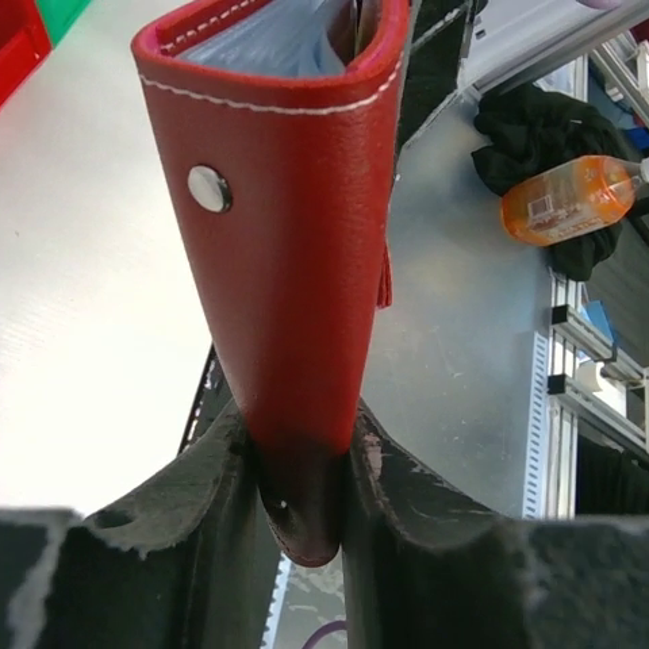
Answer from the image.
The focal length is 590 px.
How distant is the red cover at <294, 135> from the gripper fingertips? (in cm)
9.8
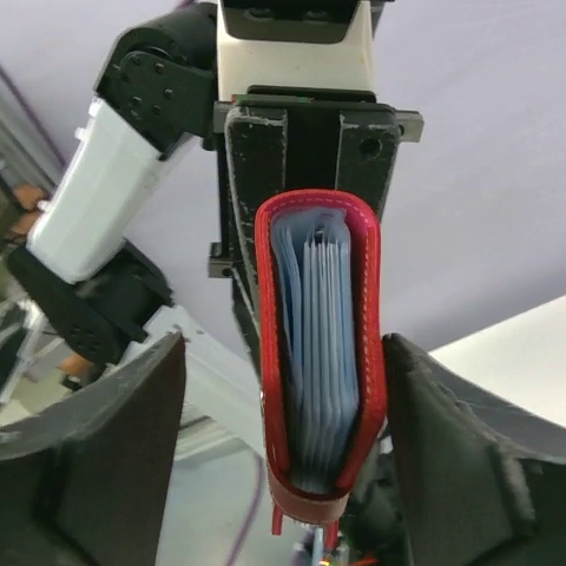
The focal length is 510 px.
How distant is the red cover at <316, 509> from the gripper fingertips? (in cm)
4.6
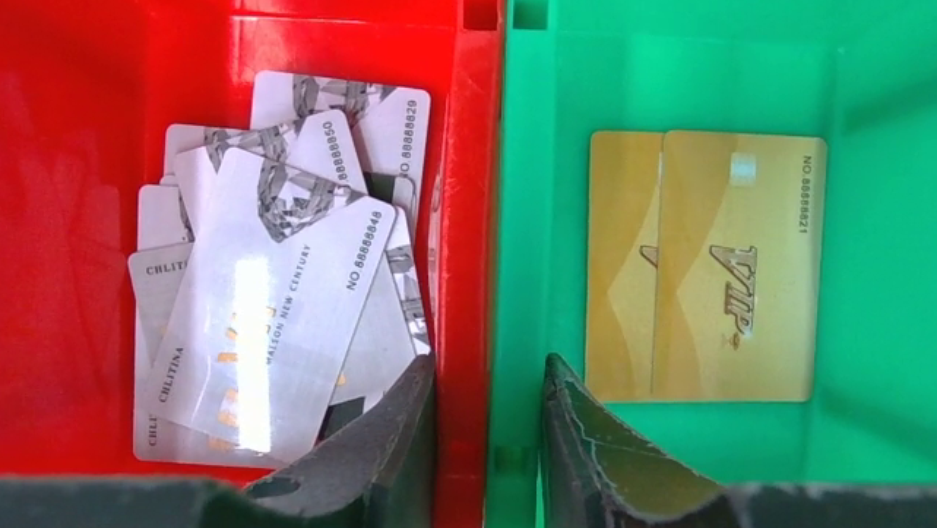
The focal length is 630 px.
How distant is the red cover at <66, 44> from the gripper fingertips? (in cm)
12.9
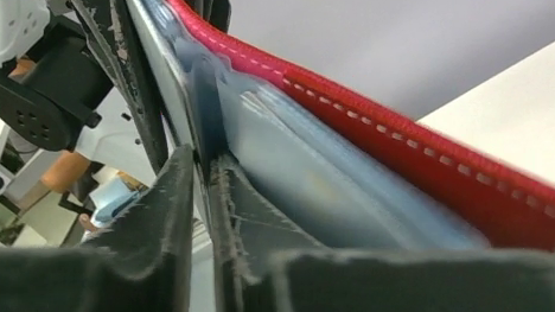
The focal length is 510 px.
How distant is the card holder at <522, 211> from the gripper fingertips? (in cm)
8.6
